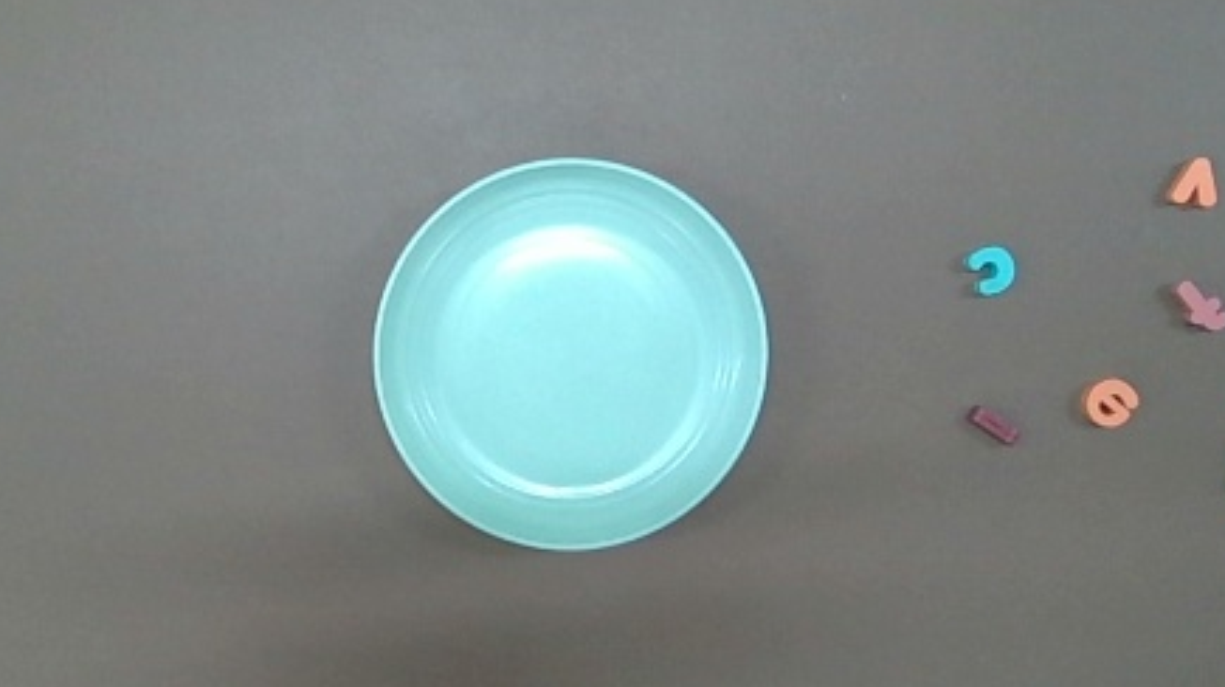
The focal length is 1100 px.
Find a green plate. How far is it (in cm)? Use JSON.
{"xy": [573, 350], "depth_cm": 56.6}
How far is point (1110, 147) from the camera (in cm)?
56.0
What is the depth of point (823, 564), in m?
0.586
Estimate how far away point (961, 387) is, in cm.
57.5
